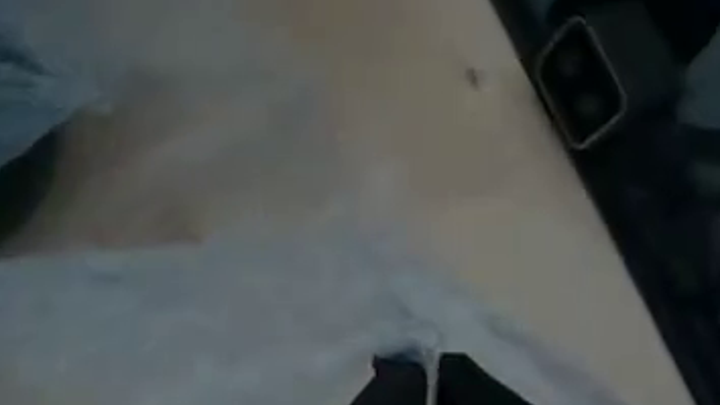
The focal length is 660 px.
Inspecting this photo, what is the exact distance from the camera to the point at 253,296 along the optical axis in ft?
0.868

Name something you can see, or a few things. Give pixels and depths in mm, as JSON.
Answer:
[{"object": "bubble wrap", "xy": [409, 340], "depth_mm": 264}]

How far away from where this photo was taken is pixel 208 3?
0.304m

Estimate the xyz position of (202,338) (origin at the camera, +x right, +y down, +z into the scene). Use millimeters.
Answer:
(-62, 54, 257)

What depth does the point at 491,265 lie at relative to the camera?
278 millimetres

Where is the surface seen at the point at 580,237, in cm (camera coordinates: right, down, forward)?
(9.6, 1.5, 28.5)

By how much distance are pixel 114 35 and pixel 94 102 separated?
3.3 cm

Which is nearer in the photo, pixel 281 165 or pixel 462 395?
pixel 462 395

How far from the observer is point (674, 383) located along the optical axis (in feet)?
0.880

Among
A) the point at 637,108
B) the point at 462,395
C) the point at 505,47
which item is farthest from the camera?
the point at 505,47

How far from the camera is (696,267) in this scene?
281 millimetres

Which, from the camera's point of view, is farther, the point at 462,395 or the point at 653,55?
the point at 653,55

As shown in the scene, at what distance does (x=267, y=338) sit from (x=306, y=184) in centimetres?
6.7

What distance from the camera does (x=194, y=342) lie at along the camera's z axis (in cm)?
25.6

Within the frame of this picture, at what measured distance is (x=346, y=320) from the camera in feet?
0.869

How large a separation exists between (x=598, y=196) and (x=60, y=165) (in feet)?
0.754

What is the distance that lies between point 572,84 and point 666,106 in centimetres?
3.7

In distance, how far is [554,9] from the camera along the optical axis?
319 millimetres
